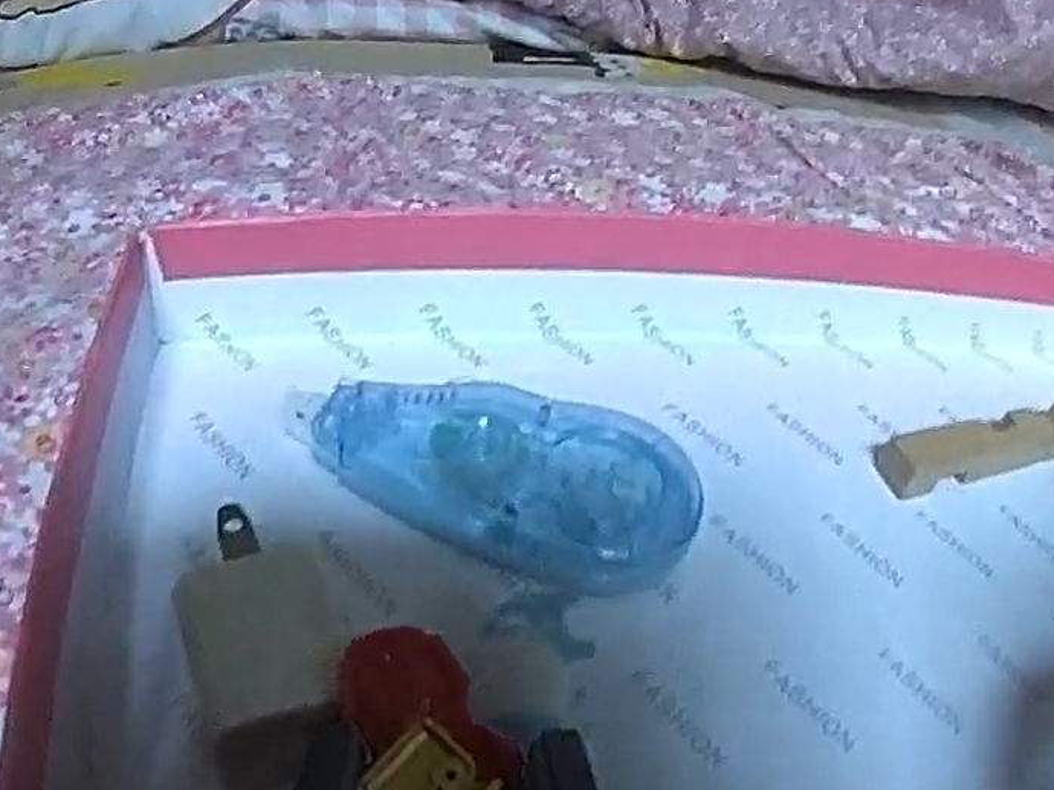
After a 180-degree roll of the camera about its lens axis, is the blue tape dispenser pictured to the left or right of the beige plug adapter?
Left.

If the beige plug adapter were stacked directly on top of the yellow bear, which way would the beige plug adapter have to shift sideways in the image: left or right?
Right.

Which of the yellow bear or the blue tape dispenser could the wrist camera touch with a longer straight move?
The blue tape dispenser.

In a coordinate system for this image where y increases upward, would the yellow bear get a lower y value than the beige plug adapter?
Yes.

